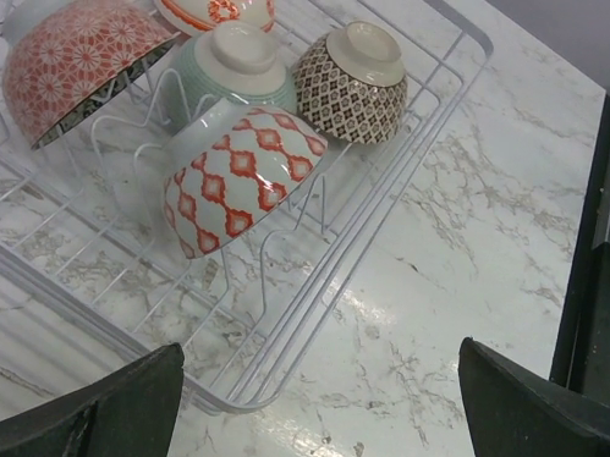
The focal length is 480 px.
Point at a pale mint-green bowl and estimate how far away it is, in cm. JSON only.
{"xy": [224, 45], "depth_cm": 34.8}
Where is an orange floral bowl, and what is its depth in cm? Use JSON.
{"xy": [191, 21], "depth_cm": 41.2}
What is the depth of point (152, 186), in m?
0.370
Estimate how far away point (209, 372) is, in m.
0.327
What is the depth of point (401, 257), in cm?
43.2
